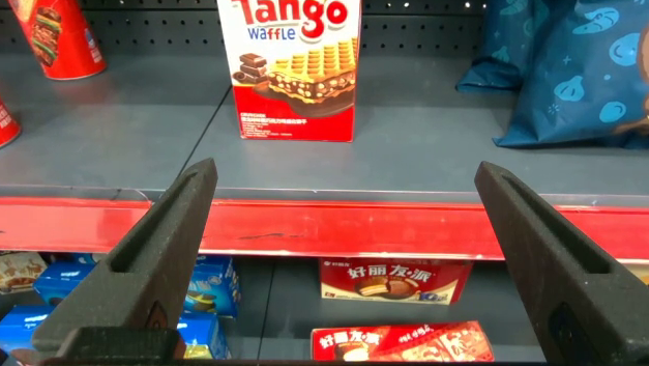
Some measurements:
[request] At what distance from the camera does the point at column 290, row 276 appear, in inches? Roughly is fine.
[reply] Close to 27 inches.
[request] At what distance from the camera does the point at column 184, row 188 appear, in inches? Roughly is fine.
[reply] Close to 4 inches.
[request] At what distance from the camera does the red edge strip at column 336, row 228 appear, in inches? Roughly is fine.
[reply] Close to 10 inches.
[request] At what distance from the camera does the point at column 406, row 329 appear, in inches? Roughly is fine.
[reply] Close to 20 inches.
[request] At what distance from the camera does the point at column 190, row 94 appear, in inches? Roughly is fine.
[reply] Close to 15 inches.
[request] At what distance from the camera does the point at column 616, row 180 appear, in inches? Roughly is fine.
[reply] Close to 10 inches.
